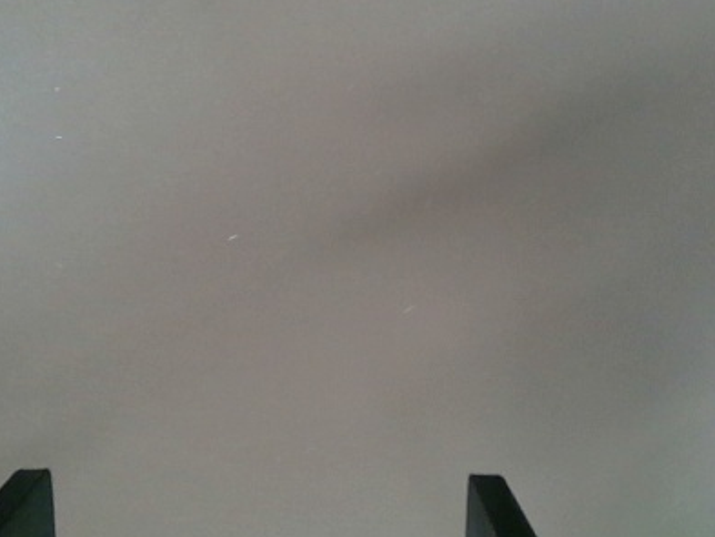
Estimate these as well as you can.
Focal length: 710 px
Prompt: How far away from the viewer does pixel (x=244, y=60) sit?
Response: 0.497 m

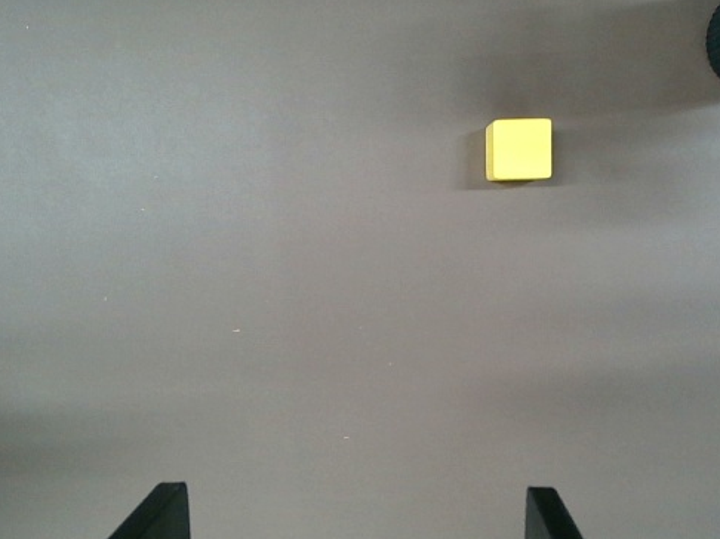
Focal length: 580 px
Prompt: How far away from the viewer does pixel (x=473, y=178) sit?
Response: 0.536 m

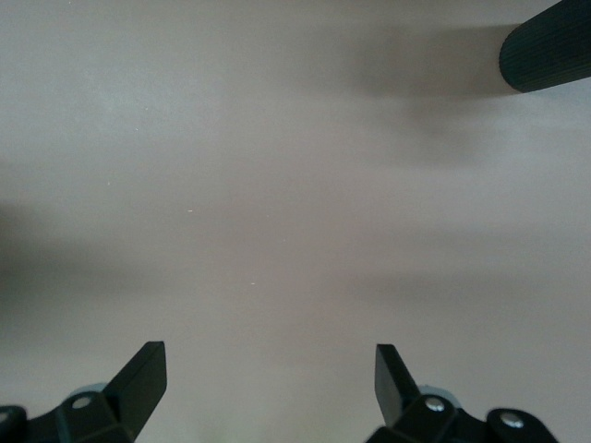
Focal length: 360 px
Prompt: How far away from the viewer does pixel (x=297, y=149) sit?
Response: 0.541 m

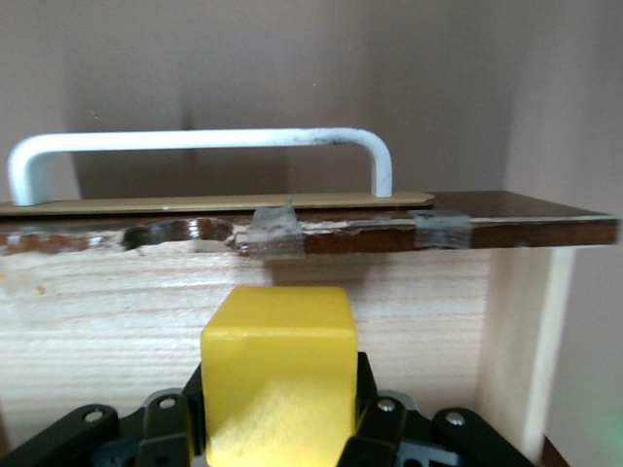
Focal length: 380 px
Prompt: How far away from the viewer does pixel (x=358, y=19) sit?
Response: 0.280 m

